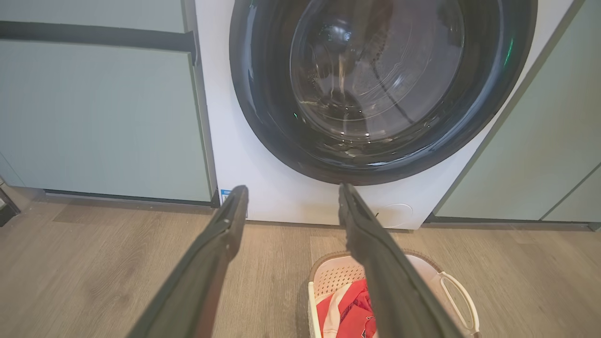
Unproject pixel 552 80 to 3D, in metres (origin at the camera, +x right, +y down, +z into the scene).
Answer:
(0.513, -0.165, 0.438)

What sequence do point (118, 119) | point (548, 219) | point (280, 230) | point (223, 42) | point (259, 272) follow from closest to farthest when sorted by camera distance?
point (223, 42), point (118, 119), point (259, 272), point (280, 230), point (548, 219)

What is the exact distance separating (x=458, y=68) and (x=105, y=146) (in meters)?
0.728

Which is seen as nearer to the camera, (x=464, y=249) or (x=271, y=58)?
(x=271, y=58)

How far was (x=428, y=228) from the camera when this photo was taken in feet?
2.510

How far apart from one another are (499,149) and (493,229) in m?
0.429

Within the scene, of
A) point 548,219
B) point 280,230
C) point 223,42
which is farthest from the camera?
point 548,219

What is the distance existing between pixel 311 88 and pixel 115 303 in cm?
62.8

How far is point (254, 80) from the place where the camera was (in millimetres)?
383

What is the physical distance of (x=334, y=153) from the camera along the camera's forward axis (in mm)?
482

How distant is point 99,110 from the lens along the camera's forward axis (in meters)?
0.444

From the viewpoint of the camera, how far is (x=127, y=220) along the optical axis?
0.657 metres

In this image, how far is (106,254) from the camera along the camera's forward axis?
0.572 meters

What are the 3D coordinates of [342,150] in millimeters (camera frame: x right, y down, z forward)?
(89, -23, 483)

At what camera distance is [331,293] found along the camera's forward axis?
0.508 metres

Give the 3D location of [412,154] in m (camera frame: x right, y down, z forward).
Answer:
(0.235, -0.016, 0.478)

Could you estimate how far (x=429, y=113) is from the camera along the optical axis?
44.2 cm

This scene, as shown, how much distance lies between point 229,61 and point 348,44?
20.3 cm

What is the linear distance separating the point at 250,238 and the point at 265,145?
1.083 ft

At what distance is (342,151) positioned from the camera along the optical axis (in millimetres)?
483

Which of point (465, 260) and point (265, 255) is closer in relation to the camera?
point (265, 255)

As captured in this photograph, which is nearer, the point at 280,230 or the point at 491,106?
the point at 491,106

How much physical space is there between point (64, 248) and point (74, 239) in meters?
0.029
